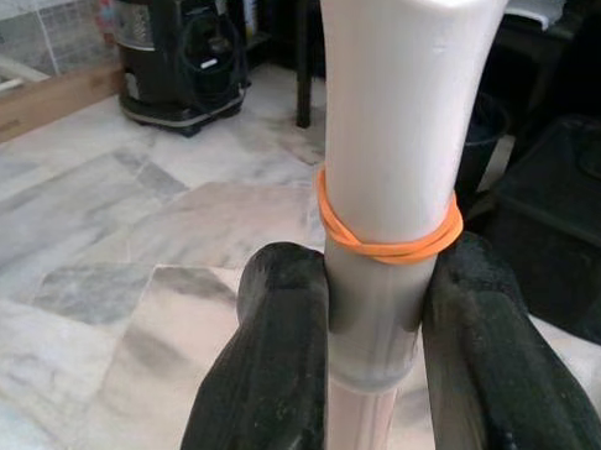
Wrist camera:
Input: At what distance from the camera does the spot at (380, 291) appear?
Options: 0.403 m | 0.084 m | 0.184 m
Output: 0.084 m
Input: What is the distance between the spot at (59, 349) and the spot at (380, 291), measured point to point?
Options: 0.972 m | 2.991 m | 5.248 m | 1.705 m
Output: 0.972 m
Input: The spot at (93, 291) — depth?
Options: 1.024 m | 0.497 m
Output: 1.024 m
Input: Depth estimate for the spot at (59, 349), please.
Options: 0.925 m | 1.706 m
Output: 0.925 m
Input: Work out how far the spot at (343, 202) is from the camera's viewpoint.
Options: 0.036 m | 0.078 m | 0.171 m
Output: 0.078 m
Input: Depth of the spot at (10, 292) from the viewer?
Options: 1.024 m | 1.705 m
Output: 1.024 m
